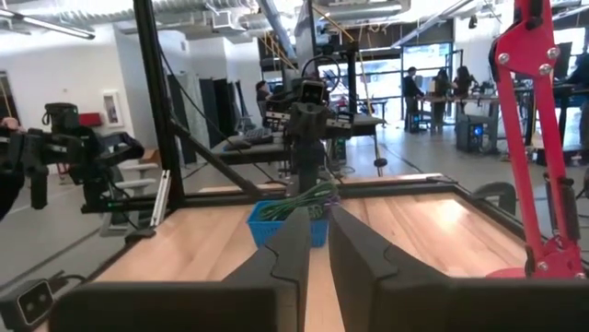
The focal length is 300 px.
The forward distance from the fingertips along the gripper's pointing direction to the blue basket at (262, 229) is 36 cm.
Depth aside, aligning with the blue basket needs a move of 6 cm to the left and 23 cm down.
